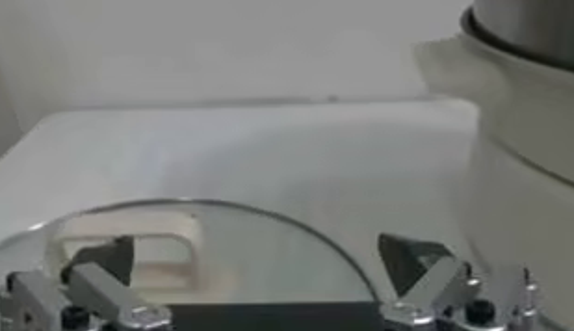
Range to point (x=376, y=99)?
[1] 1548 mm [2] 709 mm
[2] 709 mm

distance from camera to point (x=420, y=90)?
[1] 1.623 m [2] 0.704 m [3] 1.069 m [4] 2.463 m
[2] 0.704 m

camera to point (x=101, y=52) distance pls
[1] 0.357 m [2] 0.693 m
[2] 0.693 m

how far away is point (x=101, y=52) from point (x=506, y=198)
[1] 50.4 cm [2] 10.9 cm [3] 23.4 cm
[1] 50.4 cm

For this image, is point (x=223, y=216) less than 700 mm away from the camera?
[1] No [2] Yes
[2] Yes

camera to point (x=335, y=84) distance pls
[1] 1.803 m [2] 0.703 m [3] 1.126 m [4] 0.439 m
[2] 0.703 m

